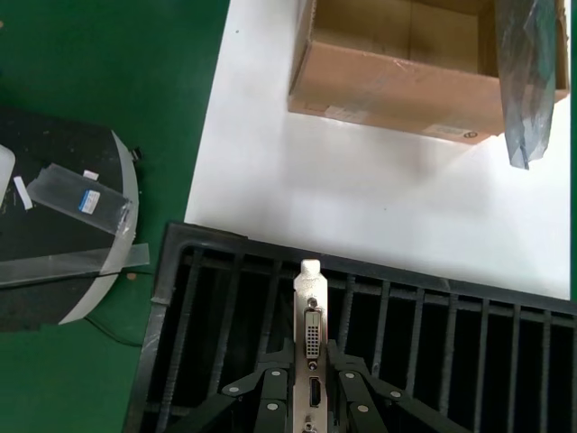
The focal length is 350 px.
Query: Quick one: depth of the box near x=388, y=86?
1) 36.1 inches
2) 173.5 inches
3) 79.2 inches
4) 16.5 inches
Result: 4)
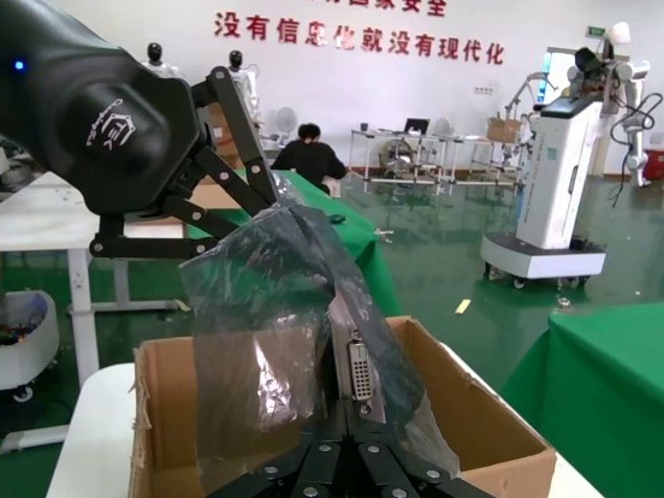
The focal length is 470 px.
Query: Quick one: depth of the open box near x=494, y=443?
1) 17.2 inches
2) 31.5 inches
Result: 1)
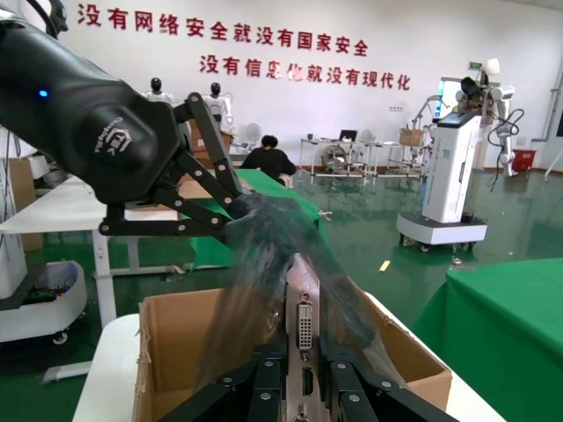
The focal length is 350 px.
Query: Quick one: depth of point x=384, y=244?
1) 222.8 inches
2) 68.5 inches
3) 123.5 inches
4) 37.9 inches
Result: 3)
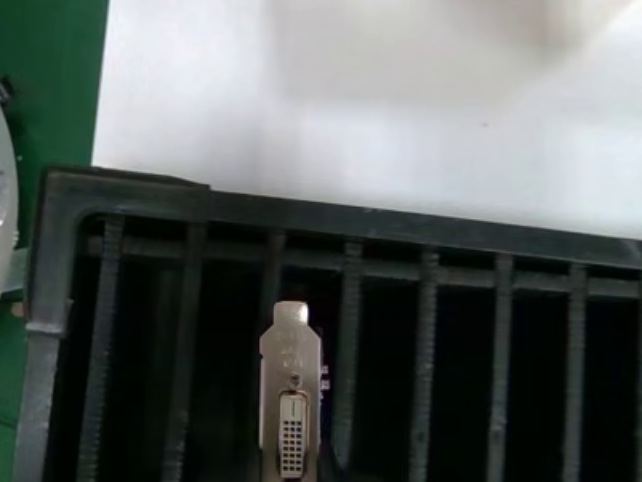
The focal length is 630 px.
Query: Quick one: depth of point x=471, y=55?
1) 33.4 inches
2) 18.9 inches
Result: 2)
